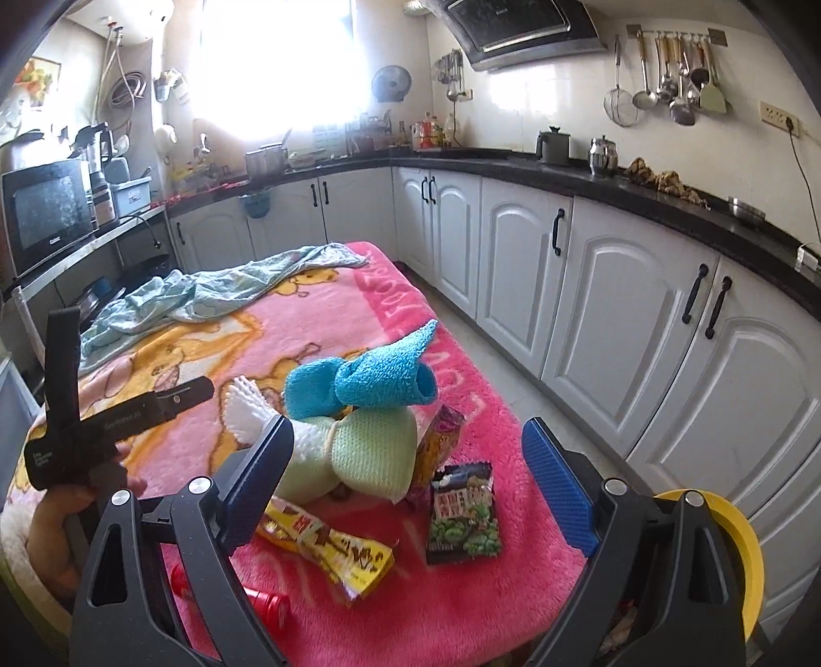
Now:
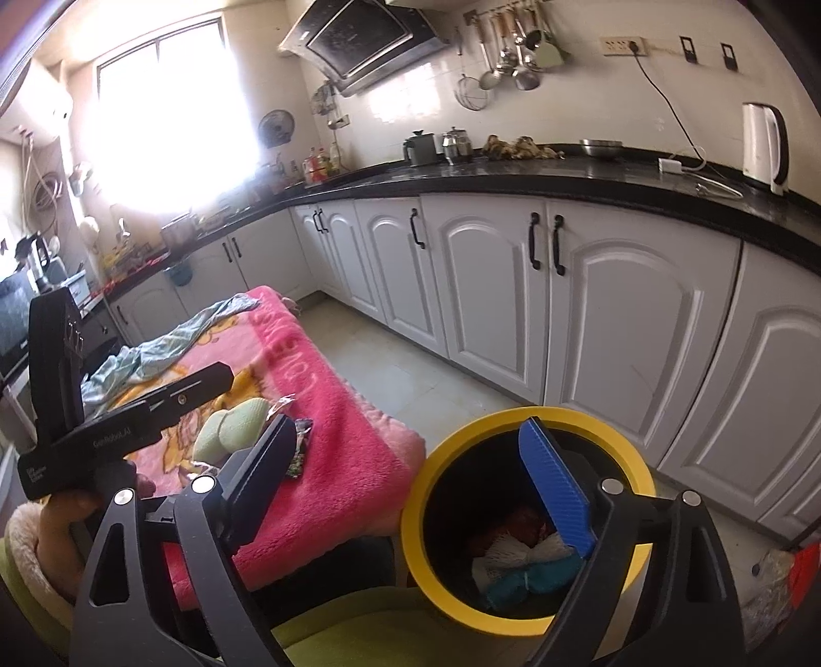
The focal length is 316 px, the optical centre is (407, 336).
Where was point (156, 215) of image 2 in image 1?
[242, 140]
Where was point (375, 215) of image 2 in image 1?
[506, 202]
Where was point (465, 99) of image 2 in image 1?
[615, 111]
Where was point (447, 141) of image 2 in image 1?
[595, 149]
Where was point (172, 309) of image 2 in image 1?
[238, 240]
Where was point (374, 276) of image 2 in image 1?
[479, 266]
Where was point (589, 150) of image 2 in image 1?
[735, 211]
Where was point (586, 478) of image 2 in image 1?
on the gripper
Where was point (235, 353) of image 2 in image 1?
[337, 322]
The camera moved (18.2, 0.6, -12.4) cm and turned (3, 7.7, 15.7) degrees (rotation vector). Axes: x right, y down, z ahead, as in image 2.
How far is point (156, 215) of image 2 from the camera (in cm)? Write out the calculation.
In image 1: (242, 140)
Lens distortion: too large to triangulate
Depth by eye ~ 155.9 cm
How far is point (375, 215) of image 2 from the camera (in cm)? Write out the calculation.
In image 1: (506, 202)
Lens distortion: too large to triangulate
Depth by eye ~ 105.6 cm
